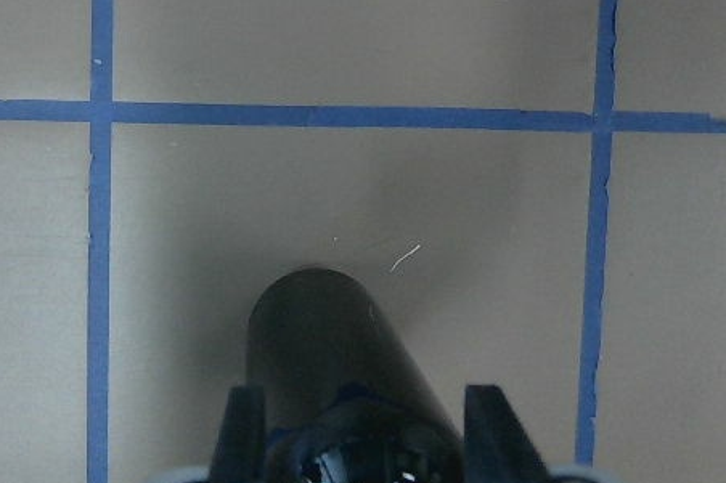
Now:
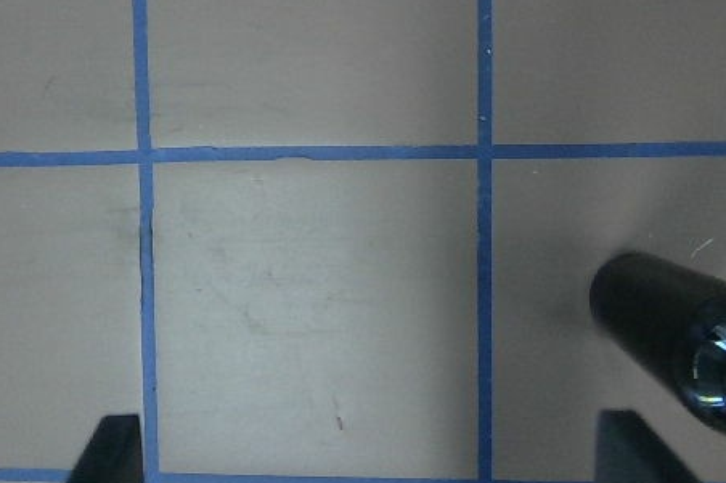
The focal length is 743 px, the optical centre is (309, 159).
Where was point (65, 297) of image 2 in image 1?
out of view
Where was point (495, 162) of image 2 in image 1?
[117, 128]
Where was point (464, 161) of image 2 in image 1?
[73, 124]
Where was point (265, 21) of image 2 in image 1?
out of view
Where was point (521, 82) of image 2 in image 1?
[156, 11]
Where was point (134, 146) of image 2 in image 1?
out of view
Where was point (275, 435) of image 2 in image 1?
out of view
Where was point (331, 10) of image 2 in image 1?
out of view
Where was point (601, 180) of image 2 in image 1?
[270, 158]
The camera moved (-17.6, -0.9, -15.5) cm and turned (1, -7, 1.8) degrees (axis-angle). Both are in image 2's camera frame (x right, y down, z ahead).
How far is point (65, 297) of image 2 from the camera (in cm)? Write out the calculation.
In image 1: out of view, so can't triangulate
Depth ≈ 54.0 cm
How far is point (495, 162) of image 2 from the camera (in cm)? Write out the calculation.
In image 1: (117, 128)
Lens distortion: small
Without the rotation = (117, 128) rotated by (-1, 7, -1.8) degrees = (211, 146)
Disparity in x = 211 − 495 = -284 px
Pixels from centre = 211 − 309 = -98 px
Depth = (focal length × move right − pixels from centre × move ahead) ÷ disparity = (743 × (-17.6) − (-98) × (-15.5)) ÷ (-284) = (-13076.8 − 1519) ÷ (-284) = -14595.8 ÷ (-284) = 51.4 cm
